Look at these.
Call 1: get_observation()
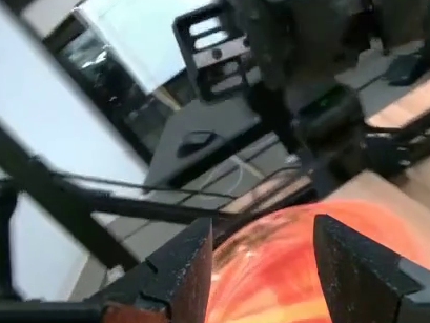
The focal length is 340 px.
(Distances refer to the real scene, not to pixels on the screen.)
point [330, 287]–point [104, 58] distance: 3.31 meters.
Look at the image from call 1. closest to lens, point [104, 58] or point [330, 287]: Point [330, 287].
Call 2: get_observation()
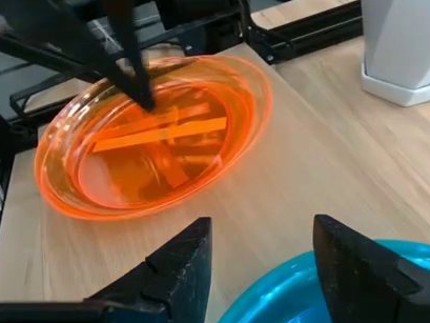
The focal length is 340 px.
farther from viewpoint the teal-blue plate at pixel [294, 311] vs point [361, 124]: Point [361, 124].
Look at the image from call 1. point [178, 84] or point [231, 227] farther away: Point [178, 84].
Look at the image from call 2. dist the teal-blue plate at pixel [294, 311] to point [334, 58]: 0.46 meters.
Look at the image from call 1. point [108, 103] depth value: 3.28 meters.
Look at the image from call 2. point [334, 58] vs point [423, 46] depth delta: 0.16 meters.
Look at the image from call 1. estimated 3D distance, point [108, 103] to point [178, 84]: 0.73 meters.
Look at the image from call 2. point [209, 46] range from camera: 0.49 meters.
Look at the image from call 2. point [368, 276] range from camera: 0.07 meters.
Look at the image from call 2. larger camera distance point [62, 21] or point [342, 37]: Point [342, 37].
